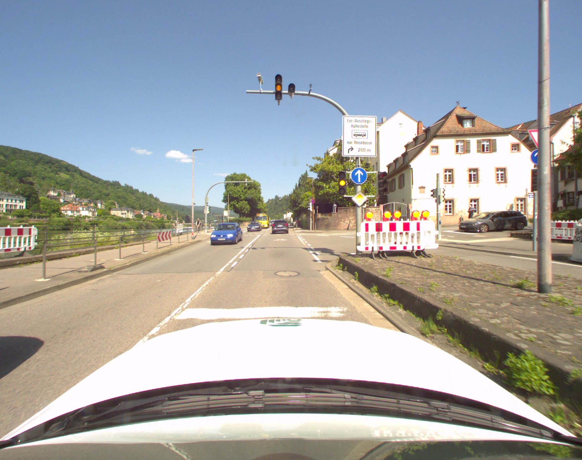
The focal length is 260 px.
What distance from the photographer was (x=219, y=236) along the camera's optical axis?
1637 centimetres

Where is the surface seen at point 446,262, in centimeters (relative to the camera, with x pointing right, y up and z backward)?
(378, -77, -650)

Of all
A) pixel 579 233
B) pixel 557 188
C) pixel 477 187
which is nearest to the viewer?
pixel 579 233

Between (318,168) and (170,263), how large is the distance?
80.7ft

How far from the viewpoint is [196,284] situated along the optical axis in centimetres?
610

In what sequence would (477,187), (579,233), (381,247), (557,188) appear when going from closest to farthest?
1. (381,247)
2. (579,233)
3. (477,187)
4. (557,188)

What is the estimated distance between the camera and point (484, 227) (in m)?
19.2

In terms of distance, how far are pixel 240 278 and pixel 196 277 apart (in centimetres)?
126

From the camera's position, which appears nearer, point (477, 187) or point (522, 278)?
point (522, 278)

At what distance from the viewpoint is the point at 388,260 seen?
22.9 ft

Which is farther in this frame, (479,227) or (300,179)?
(300,179)

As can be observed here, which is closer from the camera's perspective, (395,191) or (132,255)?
(132,255)

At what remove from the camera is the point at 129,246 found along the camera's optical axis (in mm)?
13501

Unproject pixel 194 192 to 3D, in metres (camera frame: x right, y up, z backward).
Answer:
(-7.83, 2.96, -20.18)

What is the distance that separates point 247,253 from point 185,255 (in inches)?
110

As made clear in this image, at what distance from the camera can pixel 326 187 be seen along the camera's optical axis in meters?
30.1

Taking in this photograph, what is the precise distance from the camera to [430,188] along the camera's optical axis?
90.2 ft

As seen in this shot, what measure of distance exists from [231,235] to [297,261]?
8052 mm

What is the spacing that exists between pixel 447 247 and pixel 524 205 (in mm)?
21843

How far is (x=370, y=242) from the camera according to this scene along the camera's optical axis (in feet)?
52.6

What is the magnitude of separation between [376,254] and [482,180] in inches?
1038

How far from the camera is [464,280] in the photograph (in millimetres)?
4660

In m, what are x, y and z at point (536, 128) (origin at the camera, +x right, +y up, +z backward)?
(3.60, 1.47, -3.92)
